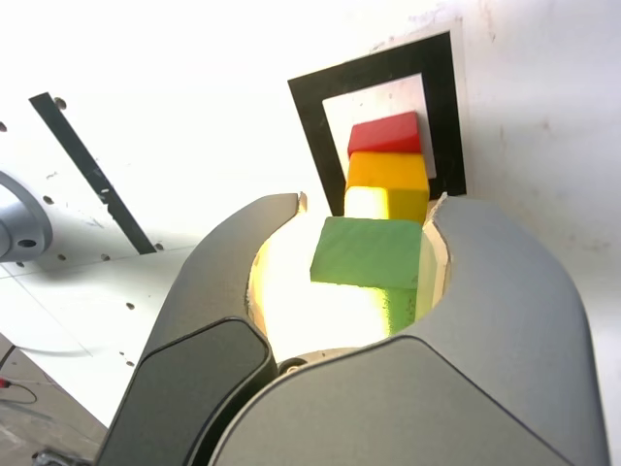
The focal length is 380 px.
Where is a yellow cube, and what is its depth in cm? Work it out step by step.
Location: (386, 182)
Edge pixels: (347, 181), (428, 190)
Size in pixels = sqrt((428 - 347)^2 + (190 - 181)^2) = 81 px
Physical size ≈ 3.9 cm
Distance = focal length * physical size / size in pixels = 380 * 3.9 / 81 = 18.3 cm
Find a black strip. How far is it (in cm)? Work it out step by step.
Location: (42, 102)
Edge pixels: (37, 95), (149, 253)
Size in pixels = sqrt((149 - 37)^2 + (253 - 95)^2) = 194 px
Physical size ≈ 14.9 cm
Distance = focal length * physical size / size in pixels = 380 * 14.9 / 194 = 29.2 cm
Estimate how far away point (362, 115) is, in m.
0.241
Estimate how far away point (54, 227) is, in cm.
35.1
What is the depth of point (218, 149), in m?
0.273
